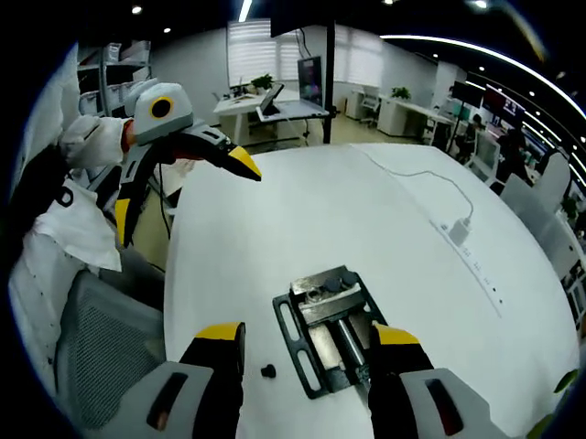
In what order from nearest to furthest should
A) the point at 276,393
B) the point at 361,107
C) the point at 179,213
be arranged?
the point at 276,393 → the point at 179,213 → the point at 361,107

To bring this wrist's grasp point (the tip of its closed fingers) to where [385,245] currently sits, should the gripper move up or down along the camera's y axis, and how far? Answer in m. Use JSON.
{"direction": "up", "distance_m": 0.040}

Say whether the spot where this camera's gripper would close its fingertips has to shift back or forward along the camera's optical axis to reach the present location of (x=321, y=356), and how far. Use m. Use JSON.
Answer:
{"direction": "forward", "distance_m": 0.064}

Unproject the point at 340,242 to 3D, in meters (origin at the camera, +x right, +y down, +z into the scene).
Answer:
(0.067, 0.016, 0.342)

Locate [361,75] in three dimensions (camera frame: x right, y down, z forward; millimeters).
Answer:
(1436, -3905, 3427)

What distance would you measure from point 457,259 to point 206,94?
4.548 m

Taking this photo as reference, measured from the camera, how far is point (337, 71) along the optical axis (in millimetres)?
3307

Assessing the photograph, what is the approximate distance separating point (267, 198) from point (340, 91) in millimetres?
4785

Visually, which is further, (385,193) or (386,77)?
(386,77)

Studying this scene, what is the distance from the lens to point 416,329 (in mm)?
226

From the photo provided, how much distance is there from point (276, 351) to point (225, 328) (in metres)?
0.159

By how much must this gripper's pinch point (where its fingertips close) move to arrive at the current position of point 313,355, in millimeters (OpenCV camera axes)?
(9, 84, 76)

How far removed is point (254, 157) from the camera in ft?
1.909

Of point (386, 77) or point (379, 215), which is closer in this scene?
point (379, 215)

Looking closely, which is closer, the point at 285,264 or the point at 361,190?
the point at 285,264

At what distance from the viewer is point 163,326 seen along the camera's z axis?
22.8cm

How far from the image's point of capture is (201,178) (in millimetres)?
498

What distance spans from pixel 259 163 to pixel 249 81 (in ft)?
13.182

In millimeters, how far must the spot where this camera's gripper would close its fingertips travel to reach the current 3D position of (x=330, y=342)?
103

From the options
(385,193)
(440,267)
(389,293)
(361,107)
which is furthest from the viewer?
(361,107)

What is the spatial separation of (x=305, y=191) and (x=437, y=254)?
324 mm

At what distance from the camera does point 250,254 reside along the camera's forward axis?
32.0cm

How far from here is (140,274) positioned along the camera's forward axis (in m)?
0.282

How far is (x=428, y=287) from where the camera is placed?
274 mm

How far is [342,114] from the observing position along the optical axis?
13.565ft

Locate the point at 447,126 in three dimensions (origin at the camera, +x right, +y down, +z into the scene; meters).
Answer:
(2.833, -2.111, 2.580)

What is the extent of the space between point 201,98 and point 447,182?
4.403m
